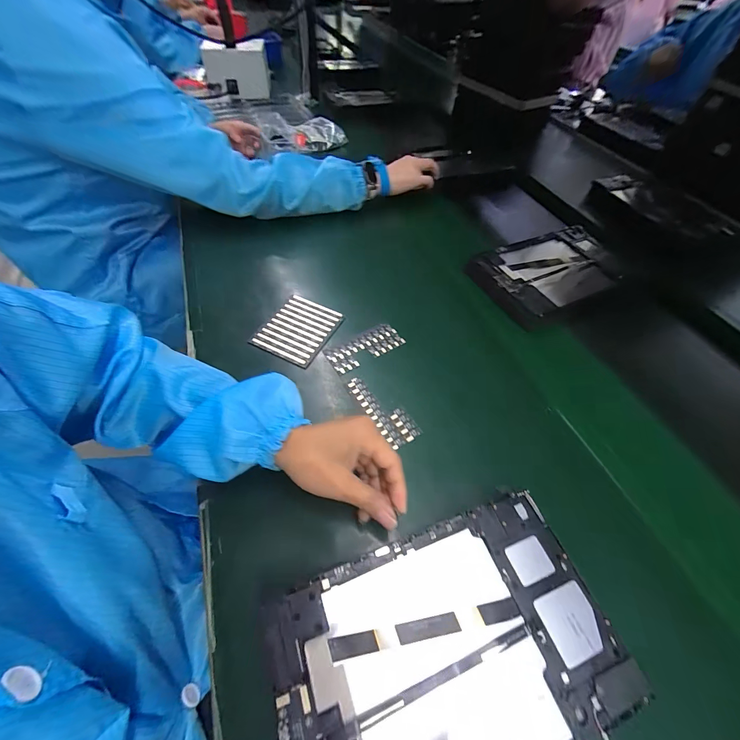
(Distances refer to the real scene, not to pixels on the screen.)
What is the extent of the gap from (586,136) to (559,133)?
0.257 ft

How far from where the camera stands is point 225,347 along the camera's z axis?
0.449m

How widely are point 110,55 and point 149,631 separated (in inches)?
27.25

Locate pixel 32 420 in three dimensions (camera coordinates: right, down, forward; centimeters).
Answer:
(-23.0, 3.4, 22.2)

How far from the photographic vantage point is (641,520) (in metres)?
0.320

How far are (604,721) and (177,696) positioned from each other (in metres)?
0.357

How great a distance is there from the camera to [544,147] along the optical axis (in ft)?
3.286

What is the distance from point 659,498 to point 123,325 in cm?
56.3

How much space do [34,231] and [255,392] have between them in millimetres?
603

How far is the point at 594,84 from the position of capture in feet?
4.466

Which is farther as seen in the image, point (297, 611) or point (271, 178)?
point (271, 178)

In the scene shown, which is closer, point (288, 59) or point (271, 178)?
point (271, 178)

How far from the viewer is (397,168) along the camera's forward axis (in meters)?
0.604

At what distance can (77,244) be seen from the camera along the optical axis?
589mm

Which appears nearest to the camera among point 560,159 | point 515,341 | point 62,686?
point 62,686

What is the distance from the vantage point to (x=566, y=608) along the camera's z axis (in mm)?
252

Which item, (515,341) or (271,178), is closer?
(515,341)

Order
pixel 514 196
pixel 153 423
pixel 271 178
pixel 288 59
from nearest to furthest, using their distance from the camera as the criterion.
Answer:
pixel 153 423 < pixel 271 178 < pixel 514 196 < pixel 288 59

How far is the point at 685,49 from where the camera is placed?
1016 millimetres

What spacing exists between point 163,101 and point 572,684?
79.1 cm

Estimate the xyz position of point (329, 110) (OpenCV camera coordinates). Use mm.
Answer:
(-118, -755, 951)

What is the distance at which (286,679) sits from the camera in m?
0.224

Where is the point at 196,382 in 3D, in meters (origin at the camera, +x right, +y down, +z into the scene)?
(-0.159, 0.011, 0.299)
